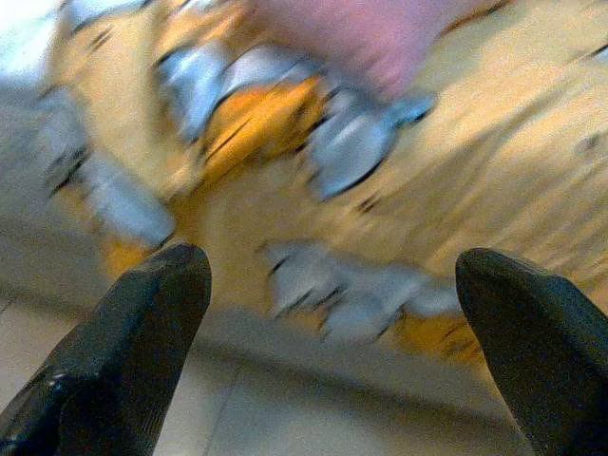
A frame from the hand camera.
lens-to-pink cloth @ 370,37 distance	29.2 cm
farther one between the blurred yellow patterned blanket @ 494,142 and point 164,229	point 164,229
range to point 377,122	31.1 cm
